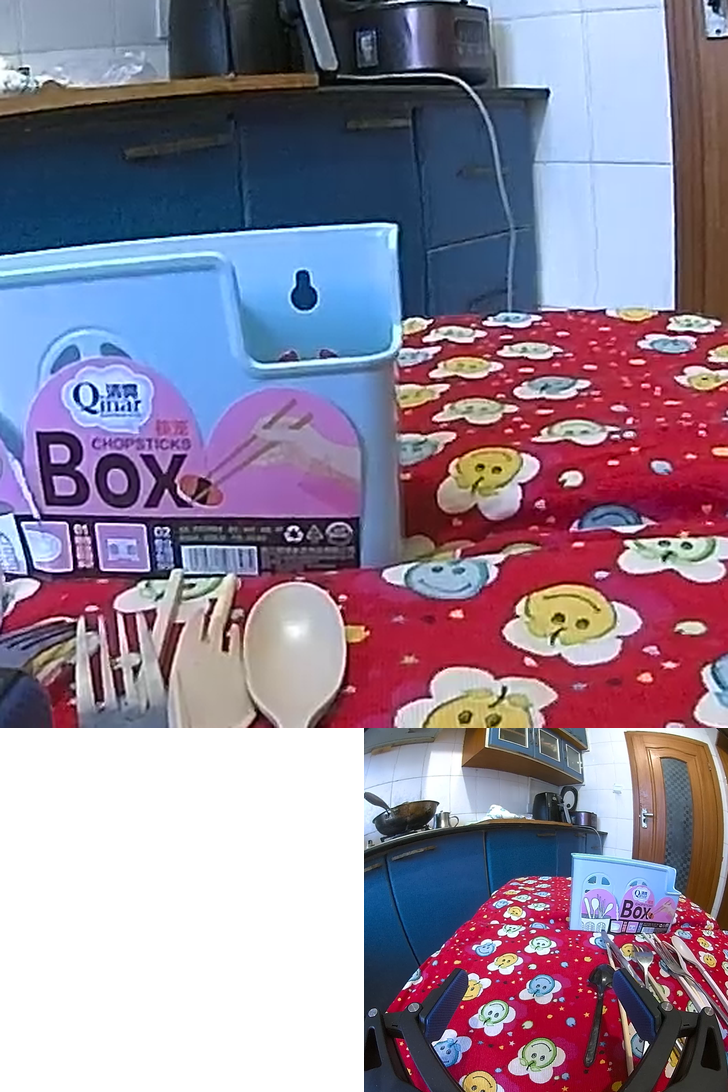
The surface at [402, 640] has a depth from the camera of 22.6 cm.
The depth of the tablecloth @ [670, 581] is 23.8 cm.
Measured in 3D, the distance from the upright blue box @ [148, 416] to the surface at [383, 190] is 105.1 cm.
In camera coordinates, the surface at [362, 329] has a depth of 31.7 cm.
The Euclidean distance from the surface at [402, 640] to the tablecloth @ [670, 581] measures 8.4 cm.
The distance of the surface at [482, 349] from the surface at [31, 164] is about 55.8 cm.
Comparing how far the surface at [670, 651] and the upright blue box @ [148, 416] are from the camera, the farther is the upright blue box @ [148, 416].
